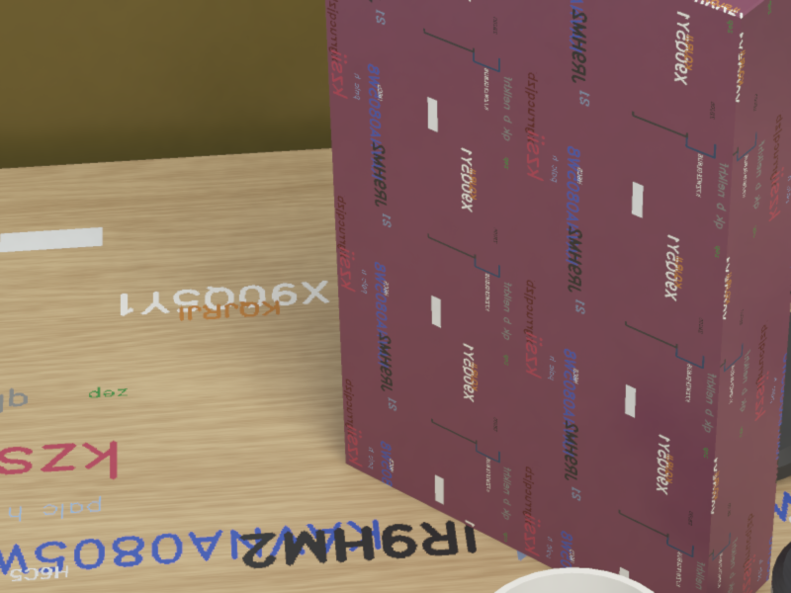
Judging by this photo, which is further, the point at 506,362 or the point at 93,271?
the point at 93,271

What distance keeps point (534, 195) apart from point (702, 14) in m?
0.135

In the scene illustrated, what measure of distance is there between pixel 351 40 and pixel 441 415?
0.605ft

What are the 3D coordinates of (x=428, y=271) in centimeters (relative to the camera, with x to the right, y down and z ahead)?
(1.4, -1.1, 119.9)

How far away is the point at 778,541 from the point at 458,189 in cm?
23.4

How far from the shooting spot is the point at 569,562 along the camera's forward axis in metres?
1.237

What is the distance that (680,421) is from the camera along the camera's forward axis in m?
1.144

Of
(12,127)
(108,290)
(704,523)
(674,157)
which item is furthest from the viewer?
(12,127)

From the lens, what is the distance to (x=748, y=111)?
1049mm

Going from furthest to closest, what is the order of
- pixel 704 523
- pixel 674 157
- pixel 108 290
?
pixel 108 290, pixel 704 523, pixel 674 157

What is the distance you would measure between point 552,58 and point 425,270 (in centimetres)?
14.6

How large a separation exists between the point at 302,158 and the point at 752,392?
0.428m

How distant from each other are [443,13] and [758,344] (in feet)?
0.607

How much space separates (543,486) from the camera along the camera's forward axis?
48.10 inches

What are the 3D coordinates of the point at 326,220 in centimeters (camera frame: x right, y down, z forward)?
(-3.6, -4.0, 146.4)

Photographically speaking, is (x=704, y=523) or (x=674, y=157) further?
(x=704, y=523)

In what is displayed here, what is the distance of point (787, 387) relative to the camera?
1317 millimetres

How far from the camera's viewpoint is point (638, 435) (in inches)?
45.87

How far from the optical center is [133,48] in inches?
58.71

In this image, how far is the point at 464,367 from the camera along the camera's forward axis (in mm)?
1216

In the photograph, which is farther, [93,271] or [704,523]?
[93,271]

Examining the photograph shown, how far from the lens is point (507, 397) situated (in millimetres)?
1207

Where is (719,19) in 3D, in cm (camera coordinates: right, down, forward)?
(11.8, -10.1, 102.3)
